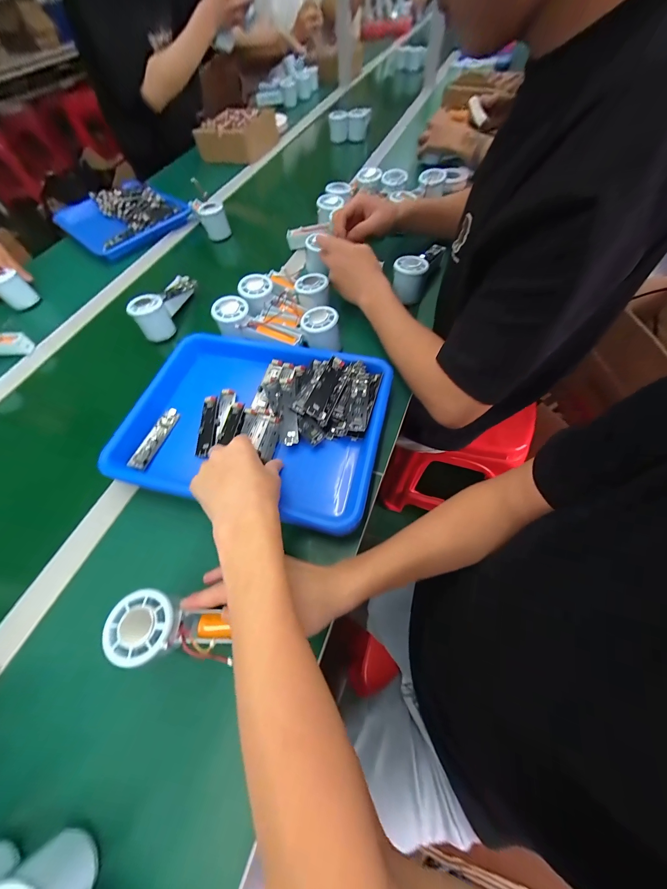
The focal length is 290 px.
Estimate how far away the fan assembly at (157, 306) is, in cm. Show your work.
Opposite edges: (138, 327), (196, 282)
Real size ~ 13.4 cm
Size in the image = sqrt((196 - 138)**2 + (327 - 282)**2) = 73 px
Distance from the camera = focal length * real size / size in the image = 290 * 13.4 / 73 = 53.2 cm
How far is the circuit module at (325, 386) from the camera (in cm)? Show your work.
Opposite edges: (337, 358), (311, 418)
Real size ~ 8.7 cm
Size in the image = sqrt((337 - 311)**2 + (418 - 358)**2) = 65 px
Distance from the camera = focal length * real size / size in the image = 290 * 8.7 / 65 = 38.8 cm
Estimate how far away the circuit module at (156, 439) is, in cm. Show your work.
Opposite edges: (176, 409), (133, 469)
Real size ~ 10.0 cm
Size in the image = sqrt((176 - 133)**2 + (469 - 409)**2) = 74 px
Distance from the camera = focal length * real size / size in the image = 290 * 10.0 / 74 = 39.2 cm
